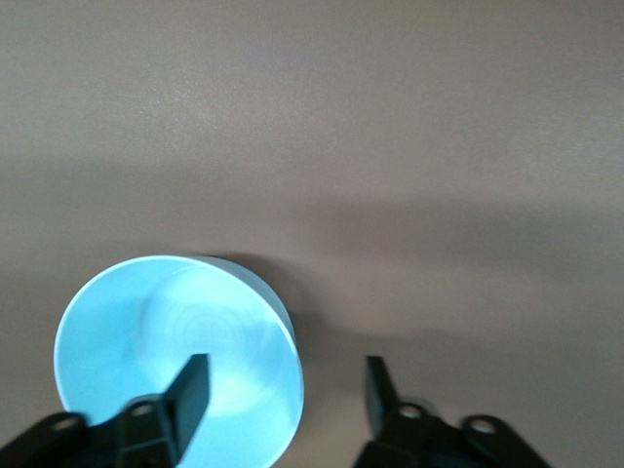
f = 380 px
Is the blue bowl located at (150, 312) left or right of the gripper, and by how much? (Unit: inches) Left: 3.1 inches
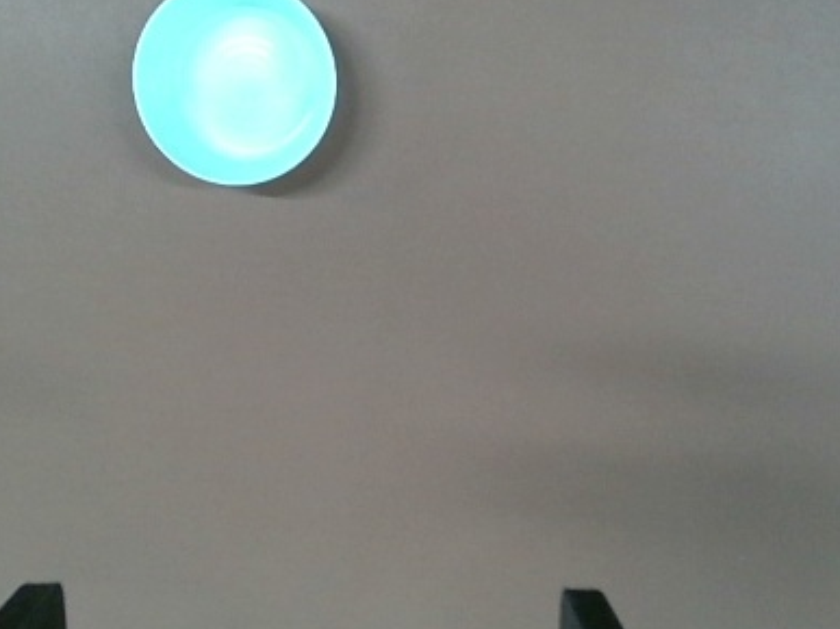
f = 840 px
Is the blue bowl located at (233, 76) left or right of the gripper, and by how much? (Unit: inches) Left: 3.0 inches
